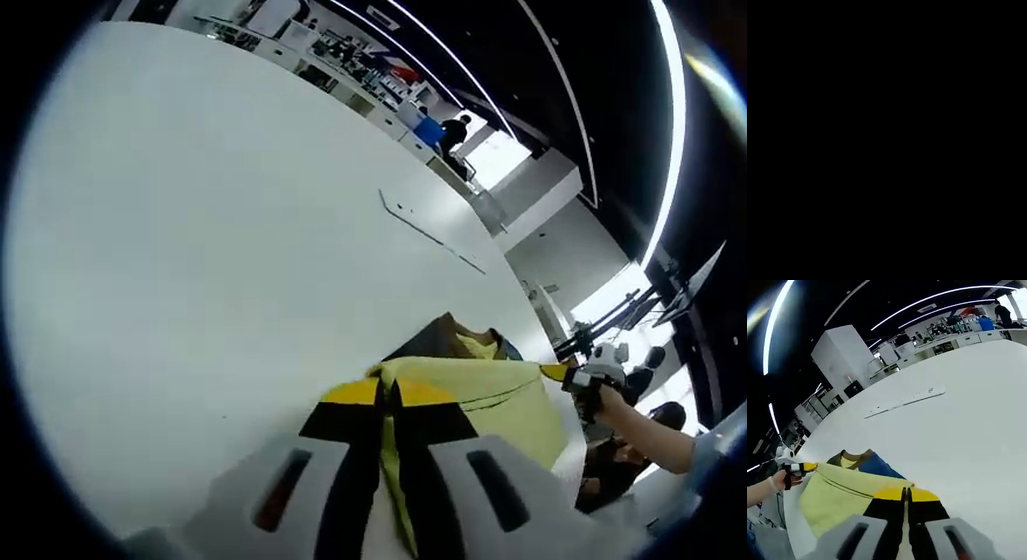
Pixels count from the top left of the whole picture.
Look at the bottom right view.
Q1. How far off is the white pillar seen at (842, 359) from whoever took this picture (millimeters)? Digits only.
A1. 2463

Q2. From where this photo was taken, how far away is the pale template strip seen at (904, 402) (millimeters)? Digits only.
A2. 340

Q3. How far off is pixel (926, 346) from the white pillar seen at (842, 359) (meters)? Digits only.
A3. 1.819

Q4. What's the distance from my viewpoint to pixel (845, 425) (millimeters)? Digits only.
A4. 533

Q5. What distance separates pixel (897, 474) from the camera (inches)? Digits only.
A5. 6.1

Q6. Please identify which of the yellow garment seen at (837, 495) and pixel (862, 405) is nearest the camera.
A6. yellow garment seen at (837, 495)

